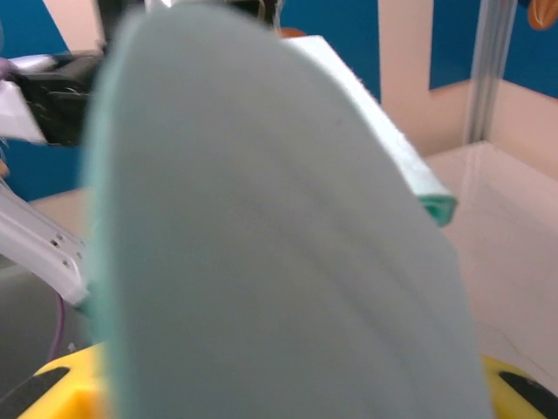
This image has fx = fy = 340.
### Could you check if the spot at (478, 230) is closer to the camera than 300 millimetres?
No.

### How far does the camera sit from the spot at (452, 190)? Give it in mm.
655 millimetres.

### Hey, which is nearer the camera, the spot at (29, 107) or the spot at (501, 27)?
The spot at (29, 107).

### If you measured from the camera, how much farther would the spot at (422, 46) be than the spot at (539, 356)? Give it in mm.
277 millimetres.

### Please give distance of the spot at (422, 46) from the spot at (452, 190). Give it in mm.
290 millimetres.

### how far between the spot at (478, 230) and the spot at (539, 356)
Give it in mm.
218 millimetres.

### Find the depth of the spot at (56, 24). Give it in mm.
527 millimetres.

### Report the point-to-point distance between the spot at (56, 24) and the spot at (501, 27). Give it in mm.
791 millimetres.

